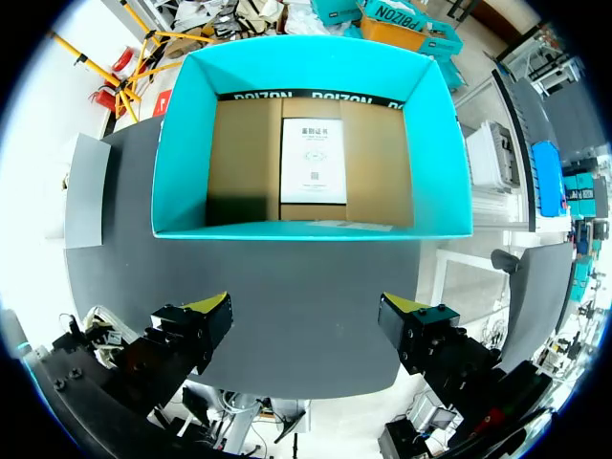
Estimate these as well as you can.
(1) Work out how far the white card at column 313, row 161 is from the camera's viewpoint. Give it in meters.
Solution: 0.348m
(2) Measure the straight-line distance from the spot at pixel column 419, row 262 to the white card at column 313, row 161. Give it in meters.
Solution: 0.283m
(3) Range to the spot at pixel column 449, row 179? Give it in meters.
Solution: 0.238m
(4) how far apart the spot at pixel column 293, row 187 and the spot at pixel column 387, row 267
Give it in meters.
Solution: 0.227m
(5) In this picture, how far from the camera is the spot at pixel column 419, row 262? Give it in meters.
Solution: 0.353m
